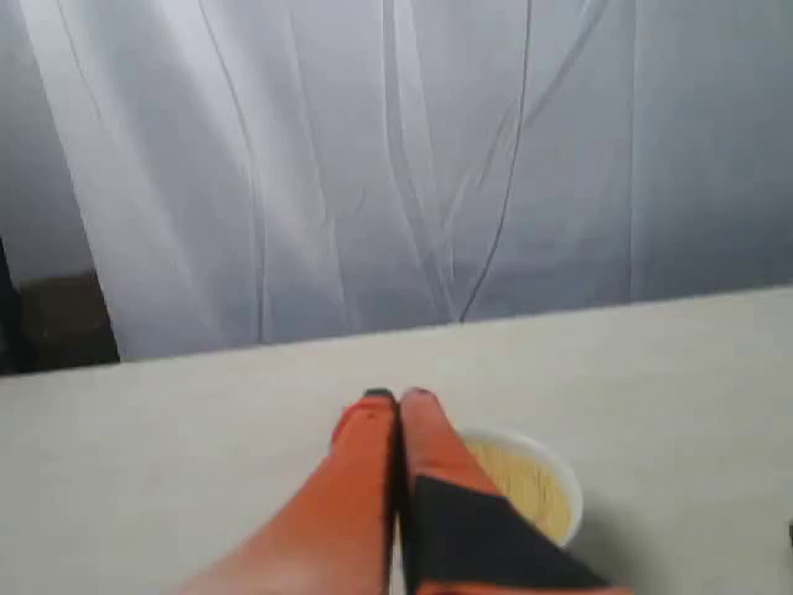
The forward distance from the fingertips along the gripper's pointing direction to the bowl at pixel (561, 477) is 21 cm.
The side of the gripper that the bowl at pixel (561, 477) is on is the right.
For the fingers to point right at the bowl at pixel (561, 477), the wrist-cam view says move down.
